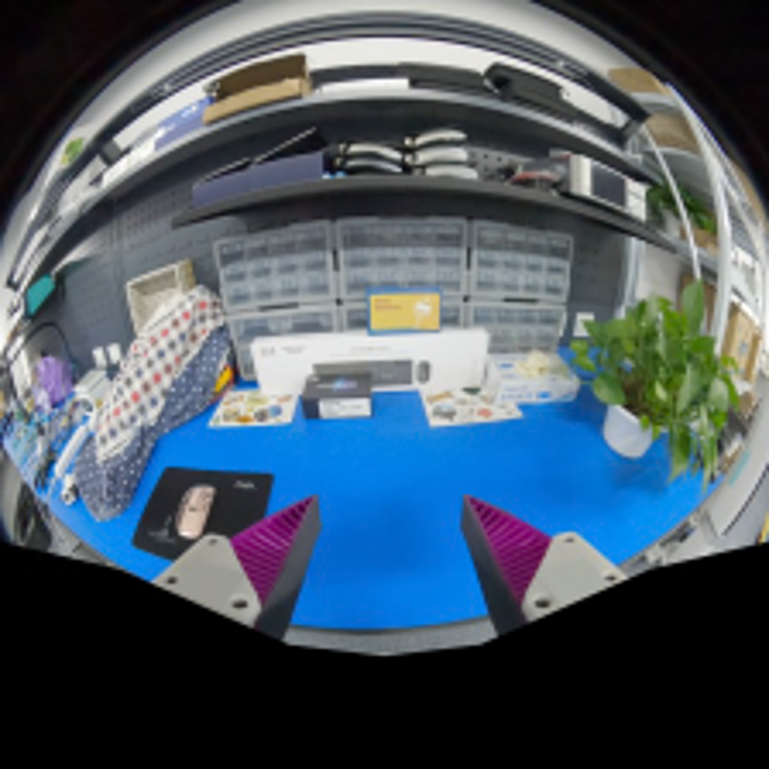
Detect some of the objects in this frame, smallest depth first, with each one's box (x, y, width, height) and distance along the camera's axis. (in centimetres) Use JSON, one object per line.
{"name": "black mouse pad", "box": [134, 467, 141, 93], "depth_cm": 42.6}
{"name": "dark blue box", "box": [192, 151, 134, 58], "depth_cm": 43.1}
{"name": "patterned cloth", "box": [96, 285, 127, 178], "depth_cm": 49.7}
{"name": "clear plastic drawer cabinet", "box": [336, 216, 131, 83], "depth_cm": 60.1}
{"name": "yellow box", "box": [367, 288, 72, 45], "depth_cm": 60.4}
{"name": "small black box", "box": [302, 374, 69, 45], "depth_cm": 60.5}
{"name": "clear plastic drawer cabinet", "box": [213, 223, 123, 89], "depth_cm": 61.0}
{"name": "clear plastic drawer cabinet", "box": [470, 220, 103, 82], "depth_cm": 61.5}
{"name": "sticker sheet", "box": [419, 388, 103, 38], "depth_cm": 64.5}
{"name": "sticker sheet", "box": [209, 391, 90, 38], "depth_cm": 65.8}

